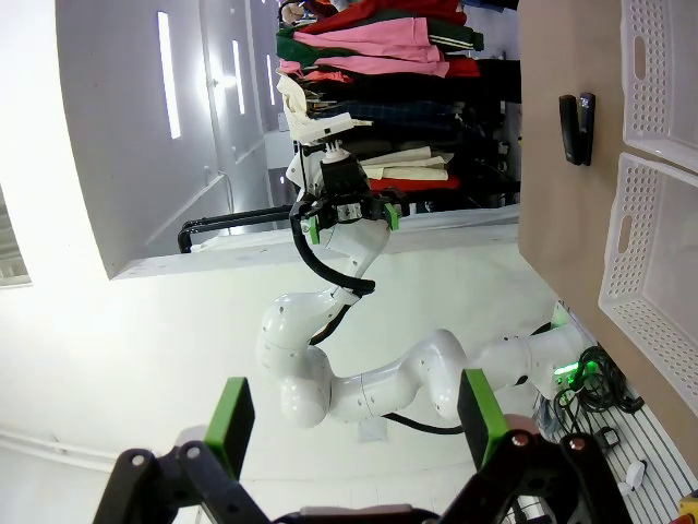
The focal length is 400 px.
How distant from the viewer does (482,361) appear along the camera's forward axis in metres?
0.841

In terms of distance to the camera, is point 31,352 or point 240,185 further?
point 240,185

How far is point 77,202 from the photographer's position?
5.496 feet

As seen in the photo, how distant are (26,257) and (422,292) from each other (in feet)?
7.498

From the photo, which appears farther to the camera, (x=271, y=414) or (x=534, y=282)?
(x=271, y=414)

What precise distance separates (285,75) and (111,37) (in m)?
1.219

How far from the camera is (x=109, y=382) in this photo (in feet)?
7.171

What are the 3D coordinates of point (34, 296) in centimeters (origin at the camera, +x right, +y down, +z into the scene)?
(-195.6, 18.1, 188.4)

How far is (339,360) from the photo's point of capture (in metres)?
2.139

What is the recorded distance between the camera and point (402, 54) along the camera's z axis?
1480mm

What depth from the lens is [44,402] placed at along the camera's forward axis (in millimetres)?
2280

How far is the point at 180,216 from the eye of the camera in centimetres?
288.5

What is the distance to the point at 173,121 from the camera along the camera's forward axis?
9.012 ft

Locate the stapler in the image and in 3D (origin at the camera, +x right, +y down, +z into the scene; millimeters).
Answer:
(577, 128), at (356, -218, 525)

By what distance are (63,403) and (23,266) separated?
1043mm

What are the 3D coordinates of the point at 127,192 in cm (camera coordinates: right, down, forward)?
(-135.7, -45.1, 210.9)

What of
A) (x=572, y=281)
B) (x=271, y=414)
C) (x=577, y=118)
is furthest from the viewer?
(x=271, y=414)

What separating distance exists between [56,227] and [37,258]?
10.98 inches
